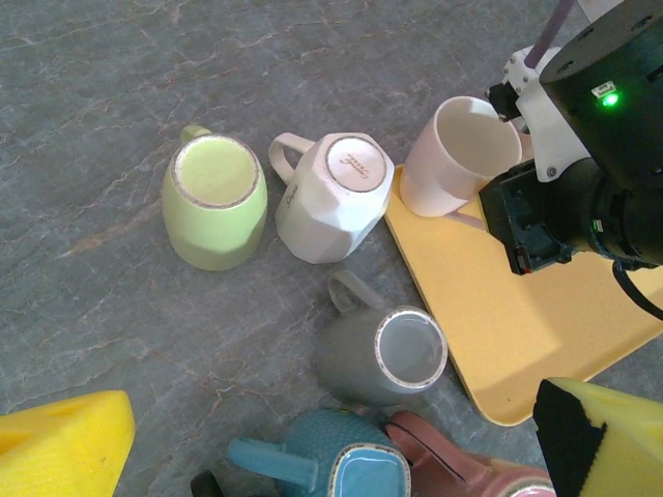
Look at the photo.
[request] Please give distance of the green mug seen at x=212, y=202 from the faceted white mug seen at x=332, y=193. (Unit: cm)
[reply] I'd say 8.0 cm.
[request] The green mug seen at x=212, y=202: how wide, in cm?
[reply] Close to 7.4 cm.
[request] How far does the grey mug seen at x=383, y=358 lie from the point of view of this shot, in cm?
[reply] 26.0 cm, roughly.
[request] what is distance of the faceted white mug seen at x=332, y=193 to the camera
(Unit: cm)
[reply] The faceted white mug seen at x=332, y=193 sits about 28.1 cm away.
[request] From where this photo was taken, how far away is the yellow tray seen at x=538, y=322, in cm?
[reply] Approximately 41.7 cm.
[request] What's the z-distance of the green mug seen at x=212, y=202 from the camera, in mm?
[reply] I'd estimate 263 mm.
